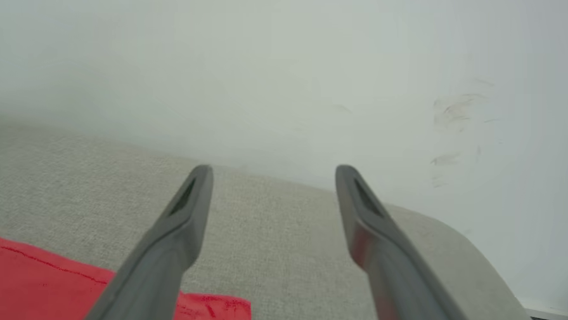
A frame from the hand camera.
**Question:** What's the depth to point column 156, row 189, in inches? Leave out the unit.
**Answer:** 12.3

**Question:** Determine whether point column 353, row 275 or point column 146, row 54 is closer to the camera.
**Answer:** point column 353, row 275

**Question:** Between point column 146, row 54 and point column 83, row 232, how far is it, in inches? Leave out the unit.
**Answer:** 14.1

**Question:** What's the camera depth reading for point column 77, row 286, in inches? Leave out the unit.
**Answer:** 7.7

**Question:** When you look at this photo, can you tell me which of the two, point column 510, row 227 or point column 80, row 202, is positioned farther away from the camera that took it?
**Answer:** point column 510, row 227

**Question:** Could you tell me how far apart point column 510, row 227 and point column 77, row 286 really are, in inches? Leave out the unit.
**Answer:** 29.3

**Question:** Find out if point column 83, row 232 is farther than 20 inches from the camera
Write 1 for yes and 0 for no.
**Answer:** 0

**Question:** need distance point column 80, row 202 to point column 156, row 189
Use inches. Leave out the unit.
**Answer:** 2.8

